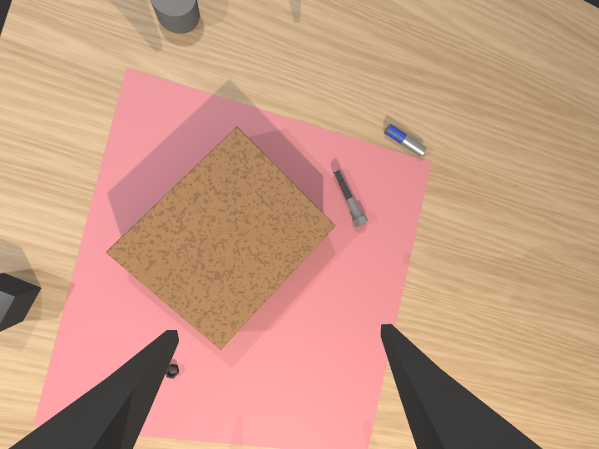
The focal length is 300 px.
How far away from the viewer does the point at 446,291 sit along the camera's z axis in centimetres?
31.4

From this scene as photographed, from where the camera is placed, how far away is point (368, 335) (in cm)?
29.7

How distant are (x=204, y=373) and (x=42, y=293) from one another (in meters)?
0.147

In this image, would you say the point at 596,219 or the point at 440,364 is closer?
the point at 440,364

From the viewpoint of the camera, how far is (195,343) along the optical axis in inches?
10.47

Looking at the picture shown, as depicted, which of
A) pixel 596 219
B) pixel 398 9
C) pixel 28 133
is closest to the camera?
pixel 28 133

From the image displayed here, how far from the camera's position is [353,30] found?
11.47 inches

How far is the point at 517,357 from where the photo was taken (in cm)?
33.2

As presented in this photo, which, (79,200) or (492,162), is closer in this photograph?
(79,200)

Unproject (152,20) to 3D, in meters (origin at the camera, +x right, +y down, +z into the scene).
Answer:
(-0.124, -0.173, 0.257)

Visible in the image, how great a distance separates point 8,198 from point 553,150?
0.525 meters

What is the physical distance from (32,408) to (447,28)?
20.04 inches

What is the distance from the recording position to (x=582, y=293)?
0.348 metres

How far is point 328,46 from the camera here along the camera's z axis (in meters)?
0.287

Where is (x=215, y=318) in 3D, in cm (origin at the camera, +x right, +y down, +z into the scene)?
(-6.5, 7.2, 23.2)

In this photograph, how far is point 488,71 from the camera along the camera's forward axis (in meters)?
0.321

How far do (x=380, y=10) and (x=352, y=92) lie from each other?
0.287ft

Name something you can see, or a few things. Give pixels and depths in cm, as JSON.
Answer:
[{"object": "nut", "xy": [170, 374], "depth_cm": 26.0}, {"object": "box", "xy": [223, 239], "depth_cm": 23.2}, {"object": "cylinder", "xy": [177, 14], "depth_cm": 23.9}, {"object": "bolt", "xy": [350, 201], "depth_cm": 28.2}, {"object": "battery", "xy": [405, 140], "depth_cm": 29.2}]
